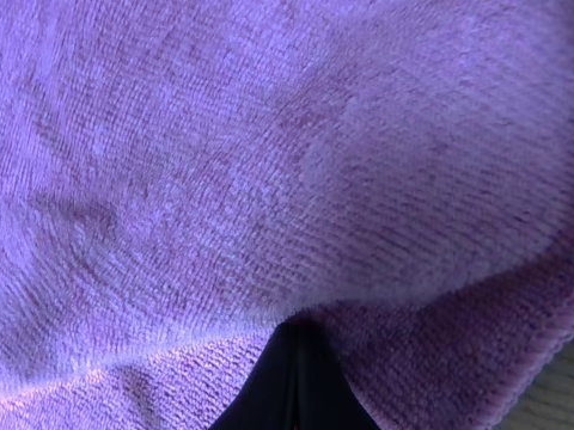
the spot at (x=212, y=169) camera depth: 10.0 centimeters
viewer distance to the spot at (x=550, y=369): 8.7 centimeters
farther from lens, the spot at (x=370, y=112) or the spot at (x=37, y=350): the spot at (x=37, y=350)
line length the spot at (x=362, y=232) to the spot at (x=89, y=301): 7.9 centimeters
